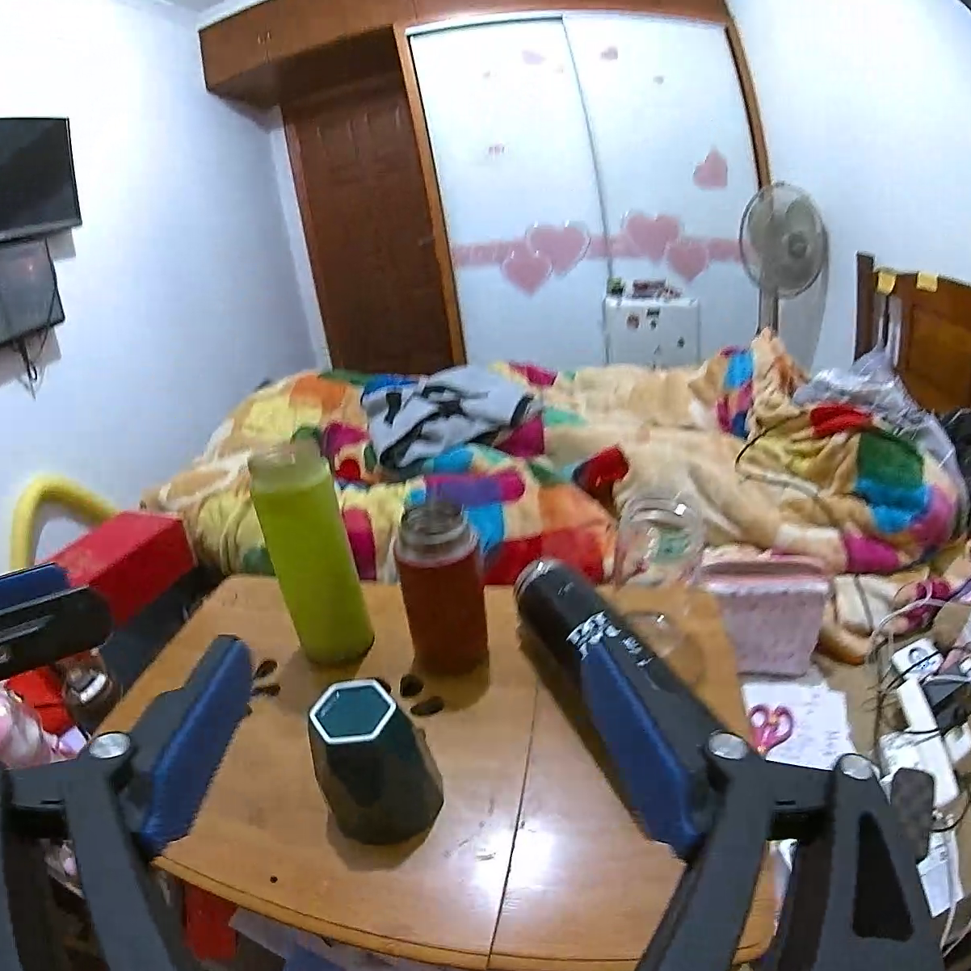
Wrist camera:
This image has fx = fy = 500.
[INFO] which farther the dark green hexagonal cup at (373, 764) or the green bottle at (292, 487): The green bottle.
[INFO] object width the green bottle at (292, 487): 61 millimetres.
